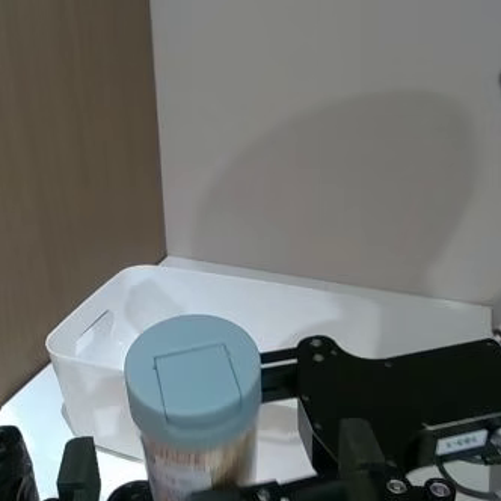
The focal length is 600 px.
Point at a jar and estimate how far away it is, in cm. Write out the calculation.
Position in the image: (193, 370)
Edges: (135, 422), (255, 422)
Size in pixels = 255 - 135 = 120 px
Real size ~ 4.4 cm
Depth = focal length * real size / size in pixels = 600 * 4.4 / 120 = 22.0 cm
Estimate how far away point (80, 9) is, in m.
0.68
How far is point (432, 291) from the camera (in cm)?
82.4
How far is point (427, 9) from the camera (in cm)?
68.5
